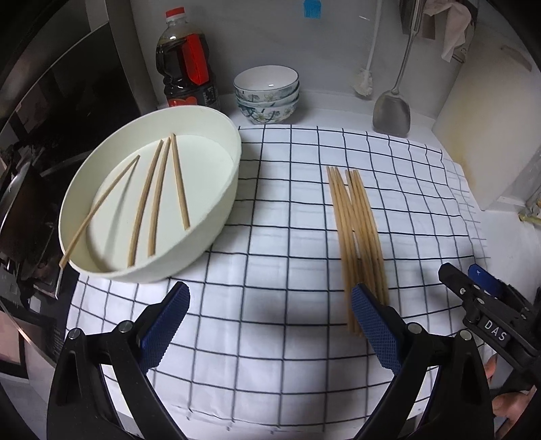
Please identify which of the bowl seen at (x=220, y=217) and the spot at pixel (x=321, y=215) is nearest the camera.
The bowl seen at (x=220, y=217).

Could you work out the distance between the sauce bottle seen at (x=186, y=58) and the spot at pixel (x=254, y=354)? Round it.
17 inches.

Would the sauce bottle seen at (x=186, y=58) be more than 5 inches from the camera in this shot? True or false?
True.

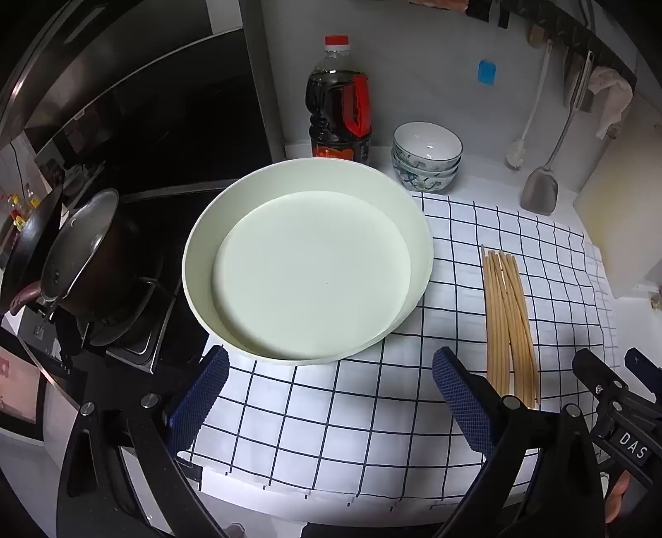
Could you work out the distance between the spot at pixel (x=493, y=348) and the round white basin seen at (x=306, y=265)? Round it.
10 inches.

Would the round white basin seen at (x=306, y=265) be more than 20 inches from the camera in this shot? True or false?
False.

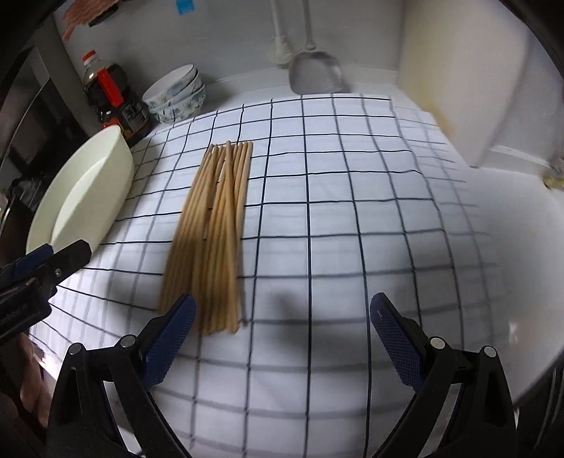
Could you work out the distance between the spot at pixel (x=350, y=304) and the chopsticks seen at (x=215, y=233)? Round it.
6 inches.

Would the chopsticks seen at (x=215, y=233) be more than 20 inches from the camera in this shot? True or false?
False.

